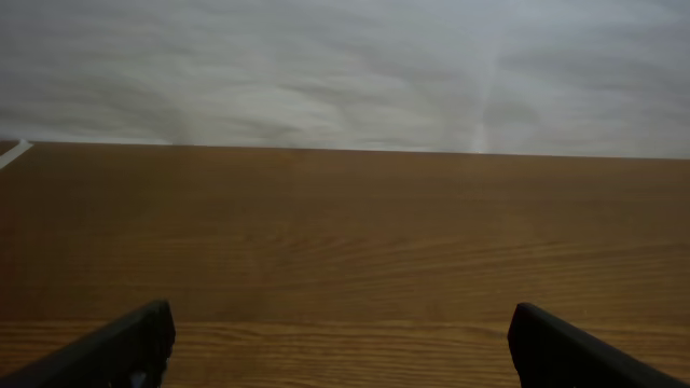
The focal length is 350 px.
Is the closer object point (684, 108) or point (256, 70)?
point (256, 70)

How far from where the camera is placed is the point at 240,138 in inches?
24.80

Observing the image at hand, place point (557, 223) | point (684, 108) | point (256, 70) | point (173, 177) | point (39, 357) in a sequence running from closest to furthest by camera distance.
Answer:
point (39, 357) < point (557, 223) < point (173, 177) < point (256, 70) < point (684, 108)

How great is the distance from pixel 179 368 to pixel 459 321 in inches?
9.37

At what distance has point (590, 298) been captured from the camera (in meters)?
0.343

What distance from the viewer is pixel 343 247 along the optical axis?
1.314ft

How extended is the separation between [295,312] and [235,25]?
44.4 cm

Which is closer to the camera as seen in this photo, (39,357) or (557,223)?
(39,357)

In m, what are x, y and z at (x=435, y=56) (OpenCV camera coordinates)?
(0.159, -0.225, 0.566)

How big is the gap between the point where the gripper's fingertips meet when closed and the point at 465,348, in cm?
23.9

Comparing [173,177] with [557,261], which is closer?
[557,261]

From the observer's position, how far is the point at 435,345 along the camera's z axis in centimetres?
29.2

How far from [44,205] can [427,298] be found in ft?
1.616

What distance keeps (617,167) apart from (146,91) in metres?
0.831

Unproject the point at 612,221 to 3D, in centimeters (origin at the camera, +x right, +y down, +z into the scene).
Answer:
(37.1, 3.6, 46.5)

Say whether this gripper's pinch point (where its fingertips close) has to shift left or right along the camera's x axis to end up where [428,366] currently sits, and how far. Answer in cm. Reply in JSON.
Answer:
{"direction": "right", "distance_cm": 7.2}

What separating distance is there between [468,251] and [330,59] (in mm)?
366

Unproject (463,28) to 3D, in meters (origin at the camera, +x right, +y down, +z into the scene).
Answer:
(0.197, -0.261, 0.545)

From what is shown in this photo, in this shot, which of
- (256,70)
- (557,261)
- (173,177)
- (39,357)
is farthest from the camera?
(256,70)

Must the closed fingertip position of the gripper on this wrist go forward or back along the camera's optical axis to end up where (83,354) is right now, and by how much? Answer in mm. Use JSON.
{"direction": "back", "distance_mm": 28}

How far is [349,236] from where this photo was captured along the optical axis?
0.419 metres

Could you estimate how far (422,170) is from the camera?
0.579 meters

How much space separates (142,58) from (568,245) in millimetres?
666

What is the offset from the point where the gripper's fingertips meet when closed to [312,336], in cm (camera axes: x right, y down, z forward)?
(-2.2, 8.5, 20.0)

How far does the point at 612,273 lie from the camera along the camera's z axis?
0.376 meters

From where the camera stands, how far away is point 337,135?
633mm

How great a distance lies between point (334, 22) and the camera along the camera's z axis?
0.538 meters
